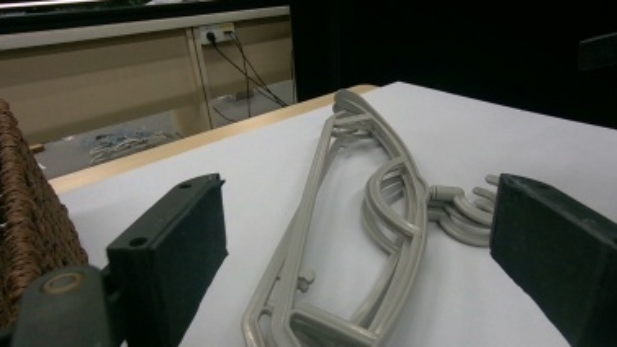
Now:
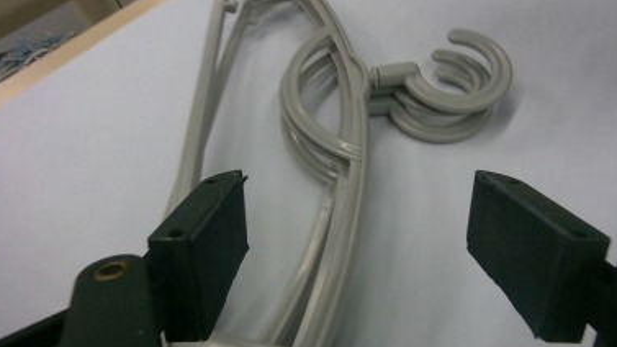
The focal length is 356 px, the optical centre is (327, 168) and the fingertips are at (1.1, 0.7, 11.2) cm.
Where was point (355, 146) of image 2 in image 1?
[418, 227]
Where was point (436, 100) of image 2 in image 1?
[474, 214]
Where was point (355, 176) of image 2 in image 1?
[416, 245]
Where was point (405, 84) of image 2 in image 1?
[453, 200]
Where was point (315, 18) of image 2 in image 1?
[392, 151]
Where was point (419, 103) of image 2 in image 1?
[462, 215]
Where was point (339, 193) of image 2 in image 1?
[402, 256]
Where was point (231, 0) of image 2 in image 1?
[335, 129]
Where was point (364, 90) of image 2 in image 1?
[425, 197]
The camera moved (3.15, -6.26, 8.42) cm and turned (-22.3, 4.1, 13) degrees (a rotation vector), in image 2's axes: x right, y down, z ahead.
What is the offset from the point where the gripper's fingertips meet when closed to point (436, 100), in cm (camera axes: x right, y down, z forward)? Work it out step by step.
Match in image 1: (474, 214)
Lens distortion: small
With the camera's turn undone = (474, 214) rotated by (22.3, -4.1, -13) degrees = (441, 42)
Shift in y = 42 - 100 = -58 px
Pixels from centre = 42 - 168 = -126 px
Depth = (focal length * move down - pixels from centre * move ahead) / shift = (356 * (-6.26) - (-126) * 8.42) / (-58) = (-2228.56 - (-1060.92)) / (-58) = -1167.64 / (-58) = 20.1 cm
Right of the camera = (x - centre x) * depth / focal length = (436 - 327) * 20.1 / 356 = 6.2 cm
Down from the camera = (y - centre y) * depth / focal length = (100 - 168) * 20.1 / 356 = -3.8 cm
Offset = (right, down, depth) - fingertips = (6.2, -3.8, 20.1) - (1.1, 0.7, 11.2) = (5.1, -4.5, 8.9) cm
Would the fingertips close on that exact spot? no
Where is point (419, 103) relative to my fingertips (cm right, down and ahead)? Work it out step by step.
Match in image 1: (462, 215)
Lens distortion: small
With the camera's turn undone = (462, 215) rotated by (22.3, -4.1, -13) degrees = (430, 46)
Shift in y = 46 - 103 = -57 px
Pixels from centre = 46 - 168 = -122 px
Depth = (focal length * move down - pixels from centre * move ahead) / shift = (356 * (-6.26) - (-122) * 8.42) / (-57) = (-2228.56 - (-1027.24)) / (-57) = -1201.32 / (-57) = 21.1 cm
Right of the camera = (x - centre x) * depth / focal length = (419 - 327) * 21.1 / 356 = 5.5 cm
Down from the camera = (y - centre y) * depth / focal length = (103 - 168) * 21.1 / 356 = -3.9 cm
Offset = (right, down, depth) - fingertips = (5.5, -3.9, 21.1) - (1.1, 0.7, 11.2) = (4.4, -4.6, 9.9) cm
Would the fingertips close on that exact spot? no
